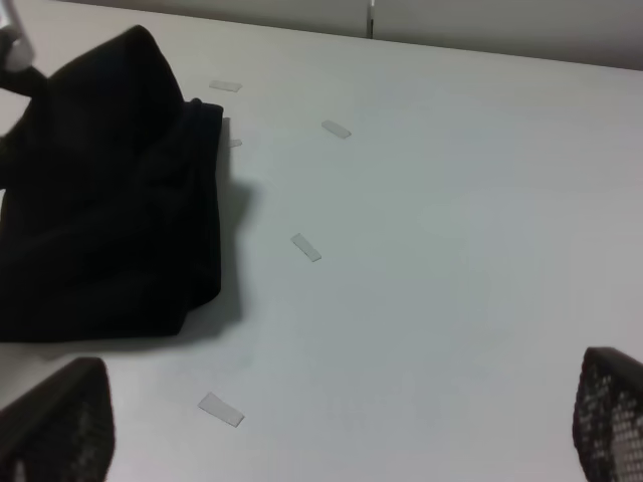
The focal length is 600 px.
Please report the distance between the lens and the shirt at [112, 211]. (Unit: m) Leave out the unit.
0.396
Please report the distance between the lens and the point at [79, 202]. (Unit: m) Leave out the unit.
0.397
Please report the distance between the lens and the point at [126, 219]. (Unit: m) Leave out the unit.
0.396
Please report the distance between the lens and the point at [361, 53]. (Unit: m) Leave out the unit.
0.632
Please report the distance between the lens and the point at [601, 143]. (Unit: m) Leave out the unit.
0.522
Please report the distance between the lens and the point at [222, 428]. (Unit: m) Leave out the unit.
0.359
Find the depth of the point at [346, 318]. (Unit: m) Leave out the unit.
0.410
